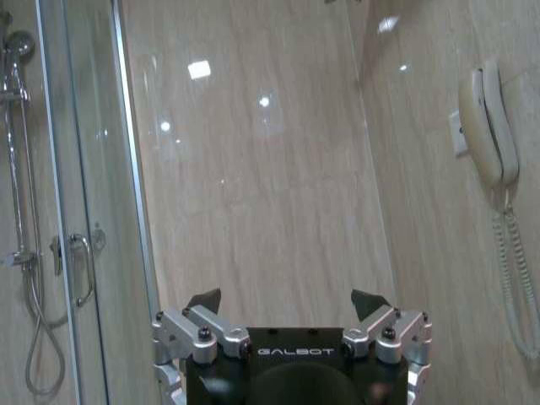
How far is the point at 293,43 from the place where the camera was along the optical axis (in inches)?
53.24

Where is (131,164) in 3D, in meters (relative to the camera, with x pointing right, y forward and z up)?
(-0.639, 1.216, 0.135)

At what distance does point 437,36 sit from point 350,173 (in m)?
0.596

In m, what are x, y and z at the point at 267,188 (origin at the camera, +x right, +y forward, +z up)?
(-0.034, 1.300, 0.057)

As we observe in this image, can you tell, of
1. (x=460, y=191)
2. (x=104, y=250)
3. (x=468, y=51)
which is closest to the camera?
(x=468, y=51)

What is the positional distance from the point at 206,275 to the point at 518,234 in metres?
1.087

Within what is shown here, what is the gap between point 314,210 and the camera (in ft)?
4.281

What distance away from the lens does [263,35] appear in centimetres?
134.6

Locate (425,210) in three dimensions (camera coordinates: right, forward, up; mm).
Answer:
(538, 972, -17)

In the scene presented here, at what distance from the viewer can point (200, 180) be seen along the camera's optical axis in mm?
1283

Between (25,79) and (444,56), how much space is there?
1.702 metres

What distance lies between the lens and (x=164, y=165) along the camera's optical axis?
4.184 ft

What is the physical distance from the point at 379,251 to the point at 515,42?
83.7cm

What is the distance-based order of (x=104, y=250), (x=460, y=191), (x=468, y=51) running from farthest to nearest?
(x=104, y=250), (x=460, y=191), (x=468, y=51)

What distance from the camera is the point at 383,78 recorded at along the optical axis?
3.733ft

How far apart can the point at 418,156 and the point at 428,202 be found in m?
0.126

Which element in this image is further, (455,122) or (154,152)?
(154,152)

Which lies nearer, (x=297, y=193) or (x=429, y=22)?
(x=429, y=22)

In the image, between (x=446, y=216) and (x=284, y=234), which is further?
(x=284, y=234)

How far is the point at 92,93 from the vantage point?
4.166 feet

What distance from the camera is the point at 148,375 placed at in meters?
1.182

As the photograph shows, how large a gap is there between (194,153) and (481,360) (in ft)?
3.998

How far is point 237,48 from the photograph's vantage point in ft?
4.375
